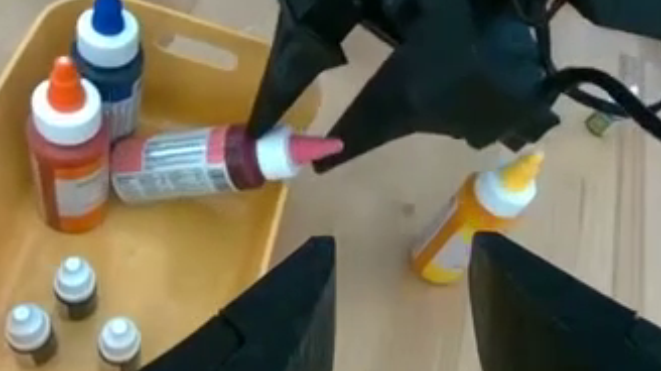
Q1. Which way across the photo must the blue-capped bottle at (107, 29) be dragged so that it reaches the yellow bottle at (492, 198)? Answer right or left.
A1. right

Q2. Considering only the vertical axis of the image, is the blue-capped bottle at (107, 29) down or up from the yellow bottle at (492, 198)?
A2. up

Q3. Answer down or up: on screen, which way is the pink-tipped bottle at (210, 160) from the orange tray at (180, 255)?
A3. up

Q4. Which way does the pink-tipped bottle at (210, 160) need to move, left or right, to be horizontally centred in the photo?
A4. right

Q5. Using the wrist camera's axes, express the position of the pink-tipped bottle at (210, 160) relative to the orange-capped bottle at (67, 138) as left/right, up/down and forward/back distances. I need it in centimeters.
A5. right by 5.2 cm / down by 1.0 cm / forward by 4.6 cm

Q6. Which horizontal direction does the orange tray at (180, 255) take toward the yellow bottle at (492, 198) in this image, right or left?
A6. right

Q7. Is the orange-capped bottle at (67, 138) wider than what fits between fingers that open to 5 cm?
A7. no

